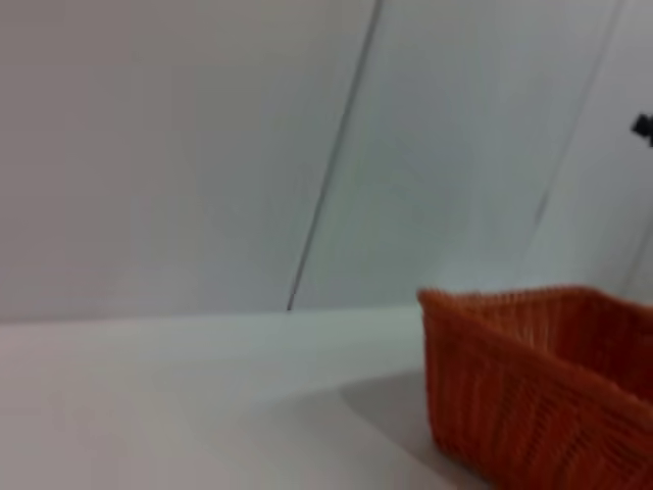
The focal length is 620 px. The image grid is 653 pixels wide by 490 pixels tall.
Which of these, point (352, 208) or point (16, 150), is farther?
point (352, 208)

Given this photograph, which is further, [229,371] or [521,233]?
[521,233]

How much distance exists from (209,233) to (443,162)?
0.811 ft

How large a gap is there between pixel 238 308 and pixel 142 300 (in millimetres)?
88

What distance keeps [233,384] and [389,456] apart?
0.11 meters

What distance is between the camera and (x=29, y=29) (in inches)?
13.50

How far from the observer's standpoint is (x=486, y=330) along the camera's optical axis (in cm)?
35.2

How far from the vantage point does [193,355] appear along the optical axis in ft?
1.45

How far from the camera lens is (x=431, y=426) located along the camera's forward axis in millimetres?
408

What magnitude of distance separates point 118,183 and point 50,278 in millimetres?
77

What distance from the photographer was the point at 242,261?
50.1cm

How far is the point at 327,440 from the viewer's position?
0.38m

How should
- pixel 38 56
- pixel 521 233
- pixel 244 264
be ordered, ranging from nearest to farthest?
pixel 38 56, pixel 244 264, pixel 521 233

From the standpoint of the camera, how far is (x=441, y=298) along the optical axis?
382mm

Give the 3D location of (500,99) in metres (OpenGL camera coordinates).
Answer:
(0.175, 0.143, -0.605)

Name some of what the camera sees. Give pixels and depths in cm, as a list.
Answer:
- orange basket (541,388): 33.4 cm

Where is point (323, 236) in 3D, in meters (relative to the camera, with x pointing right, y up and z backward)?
(0.004, 0.010, -0.542)

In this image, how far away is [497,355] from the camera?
0.35 m
